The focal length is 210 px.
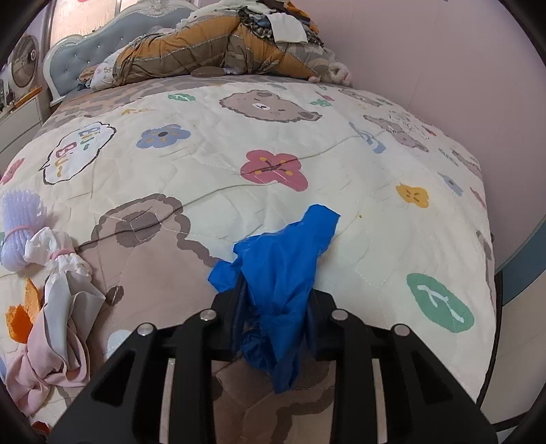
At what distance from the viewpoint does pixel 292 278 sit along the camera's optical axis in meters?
0.102

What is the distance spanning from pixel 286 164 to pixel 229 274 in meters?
0.166

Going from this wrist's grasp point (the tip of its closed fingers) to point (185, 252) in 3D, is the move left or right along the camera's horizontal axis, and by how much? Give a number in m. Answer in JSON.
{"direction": "left", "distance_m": 0.065}

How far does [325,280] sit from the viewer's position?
0.469 ft

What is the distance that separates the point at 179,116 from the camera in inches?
12.45

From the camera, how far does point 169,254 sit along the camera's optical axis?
137 millimetres

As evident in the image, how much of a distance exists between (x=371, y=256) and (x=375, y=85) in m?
1.442

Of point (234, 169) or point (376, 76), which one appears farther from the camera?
point (376, 76)

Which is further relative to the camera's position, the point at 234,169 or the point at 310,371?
the point at 234,169

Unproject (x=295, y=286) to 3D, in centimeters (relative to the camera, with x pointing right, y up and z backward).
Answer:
(1.0, -3.1, -9.9)

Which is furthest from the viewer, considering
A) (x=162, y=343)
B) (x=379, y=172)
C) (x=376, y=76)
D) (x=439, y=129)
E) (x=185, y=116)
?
(x=376, y=76)

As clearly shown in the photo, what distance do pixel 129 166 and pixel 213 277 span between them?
0.615 ft

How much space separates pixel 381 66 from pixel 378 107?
59.2 centimetres

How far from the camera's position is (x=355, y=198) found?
0.718 ft

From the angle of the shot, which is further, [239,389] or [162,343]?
[239,389]

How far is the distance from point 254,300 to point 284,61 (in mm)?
1179

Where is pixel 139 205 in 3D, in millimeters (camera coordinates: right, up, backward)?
(-124, 15, -164)

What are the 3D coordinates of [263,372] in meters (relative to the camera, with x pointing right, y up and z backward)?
(-0.006, -0.083, -0.094)

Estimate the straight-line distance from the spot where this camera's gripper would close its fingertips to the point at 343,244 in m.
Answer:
0.073

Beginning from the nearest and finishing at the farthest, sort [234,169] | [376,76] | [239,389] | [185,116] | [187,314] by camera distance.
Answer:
[239,389] → [187,314] → [234,169] → [185,116] → [376,76]

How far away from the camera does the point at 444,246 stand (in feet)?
0.630

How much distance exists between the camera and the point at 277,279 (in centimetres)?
10.2

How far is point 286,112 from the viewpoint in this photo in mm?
392

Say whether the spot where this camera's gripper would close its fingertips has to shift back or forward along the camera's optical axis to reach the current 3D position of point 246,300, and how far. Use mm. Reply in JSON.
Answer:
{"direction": "back", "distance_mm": 36}

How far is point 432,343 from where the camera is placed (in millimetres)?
111

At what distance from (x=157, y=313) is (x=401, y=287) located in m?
0.183

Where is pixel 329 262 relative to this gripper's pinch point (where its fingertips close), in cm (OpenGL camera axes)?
(4.1, 0.5, -2.6)
